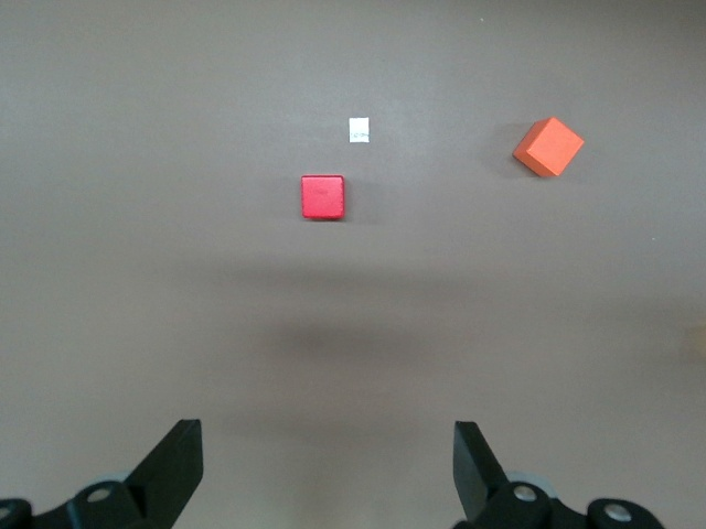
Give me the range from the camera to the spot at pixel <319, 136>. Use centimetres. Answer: approximately 53.5 centimeters
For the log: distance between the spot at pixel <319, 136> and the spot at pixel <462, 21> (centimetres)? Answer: approximately 21.9 centimeters
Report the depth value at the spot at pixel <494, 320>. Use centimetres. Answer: approximately 58.2 centimeters
